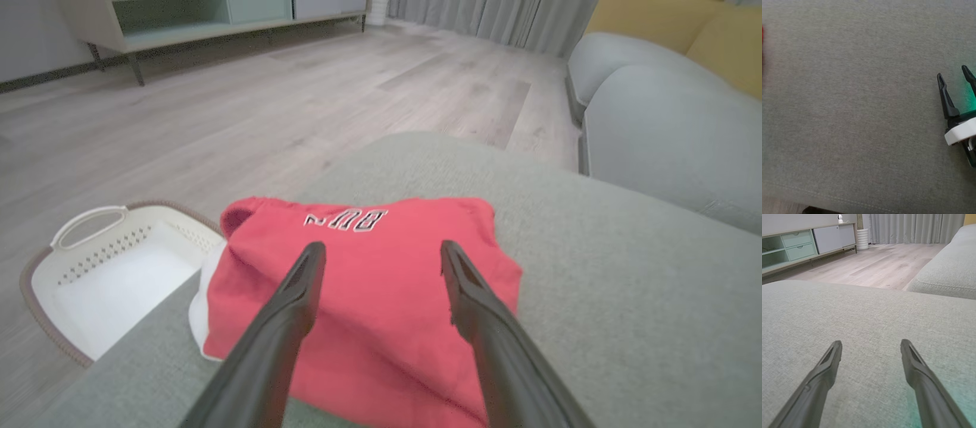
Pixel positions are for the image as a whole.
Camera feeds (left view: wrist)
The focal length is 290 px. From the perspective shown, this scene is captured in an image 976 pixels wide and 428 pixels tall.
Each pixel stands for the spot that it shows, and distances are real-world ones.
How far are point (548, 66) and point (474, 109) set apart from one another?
1519mm

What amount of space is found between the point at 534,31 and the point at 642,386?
11.791 feet

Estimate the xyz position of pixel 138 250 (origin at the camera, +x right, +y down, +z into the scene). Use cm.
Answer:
(-45.3, 4.3, 52.9)

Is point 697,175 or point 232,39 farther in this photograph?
point 232,39

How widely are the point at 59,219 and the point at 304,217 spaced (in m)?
0.882

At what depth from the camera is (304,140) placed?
1.051 m

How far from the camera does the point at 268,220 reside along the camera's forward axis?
0.172 meters

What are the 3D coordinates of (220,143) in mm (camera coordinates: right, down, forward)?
(-544, -287, 977)

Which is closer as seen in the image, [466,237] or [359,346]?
[359,346]

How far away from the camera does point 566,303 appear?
0.181 metres

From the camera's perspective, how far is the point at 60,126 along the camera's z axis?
937mm

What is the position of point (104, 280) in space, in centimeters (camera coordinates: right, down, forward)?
(-47.3, 9.1, 47.9)

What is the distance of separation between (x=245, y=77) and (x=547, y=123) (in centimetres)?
151.8

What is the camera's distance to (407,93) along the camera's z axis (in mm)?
1505

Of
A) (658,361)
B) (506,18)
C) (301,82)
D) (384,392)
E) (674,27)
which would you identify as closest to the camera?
(384,392)

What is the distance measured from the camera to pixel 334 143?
1063 millimetres

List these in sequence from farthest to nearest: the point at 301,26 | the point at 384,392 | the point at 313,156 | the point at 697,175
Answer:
the point at 301,26
the point at 313,156
the point at 697,175
the point at 384,392

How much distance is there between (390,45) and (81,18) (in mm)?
1824

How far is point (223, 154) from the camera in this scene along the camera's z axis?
0.934 m

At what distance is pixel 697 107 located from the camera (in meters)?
0.672

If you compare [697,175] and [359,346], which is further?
[697,175]

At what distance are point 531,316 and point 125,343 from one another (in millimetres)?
233

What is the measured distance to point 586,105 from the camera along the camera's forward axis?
136.0 centimetres
